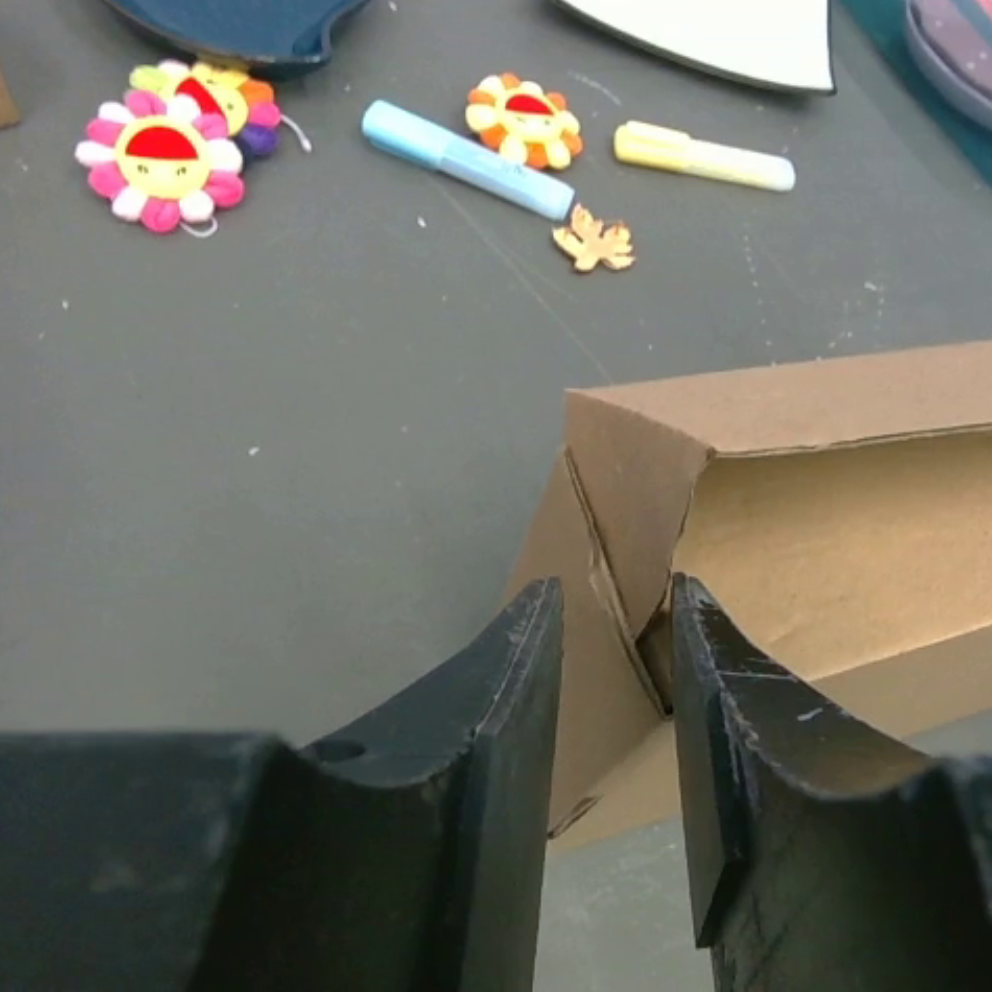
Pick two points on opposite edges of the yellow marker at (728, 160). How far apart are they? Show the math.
Actual size ≈ 11.9 cm
Endpoints: (614, 138), (794, 174)
Size in pixels = sqrt((794 - 614)^2 + (174 - 138)^2) = 184 px
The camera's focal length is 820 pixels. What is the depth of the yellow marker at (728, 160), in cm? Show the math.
Distance from the camera = focal length * actual size / size in pixels = 820 * 11.9 / 184 = 53.0 cm
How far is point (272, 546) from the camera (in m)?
0.323
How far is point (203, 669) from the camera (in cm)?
29.4
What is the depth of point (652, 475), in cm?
15.1
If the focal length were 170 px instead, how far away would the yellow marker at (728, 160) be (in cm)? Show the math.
Distance from the camera = focal length * actual size / size in pixels = 170 * 11.9 / 184 = 11.0 cm
